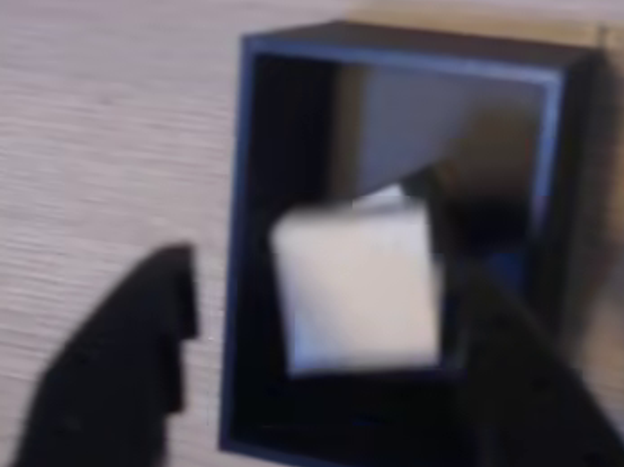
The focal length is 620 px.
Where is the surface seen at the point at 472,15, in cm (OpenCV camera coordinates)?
(4.1, -5.6, 15.8)

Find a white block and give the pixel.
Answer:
(355, 288)

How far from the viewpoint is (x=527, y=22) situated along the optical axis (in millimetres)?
154

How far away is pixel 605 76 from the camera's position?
0.149 metres

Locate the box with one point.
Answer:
[259, 153]

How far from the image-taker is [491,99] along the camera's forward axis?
0.514 feet

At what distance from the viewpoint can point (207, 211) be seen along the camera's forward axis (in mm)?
185

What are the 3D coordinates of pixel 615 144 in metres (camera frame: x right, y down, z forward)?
(0.075, -0.022, 0.151)

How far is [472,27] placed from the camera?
15.8 centimetres

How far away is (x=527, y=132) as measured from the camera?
0.155m

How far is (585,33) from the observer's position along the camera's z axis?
0.150 m

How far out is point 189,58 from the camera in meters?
0.182
